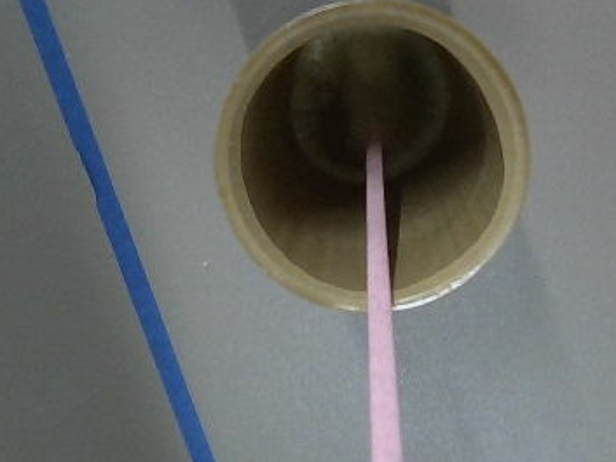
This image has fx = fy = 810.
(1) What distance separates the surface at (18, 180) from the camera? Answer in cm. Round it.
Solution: 35 centimetres.
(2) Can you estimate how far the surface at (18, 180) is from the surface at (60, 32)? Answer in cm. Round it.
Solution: 7 centimetres.
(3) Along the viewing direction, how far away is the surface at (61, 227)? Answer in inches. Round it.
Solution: 14 inches.
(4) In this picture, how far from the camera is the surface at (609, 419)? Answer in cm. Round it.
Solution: 36 centimetres.
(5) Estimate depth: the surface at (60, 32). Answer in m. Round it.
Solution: 0.33 metres.
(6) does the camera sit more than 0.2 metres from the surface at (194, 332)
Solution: Yes.
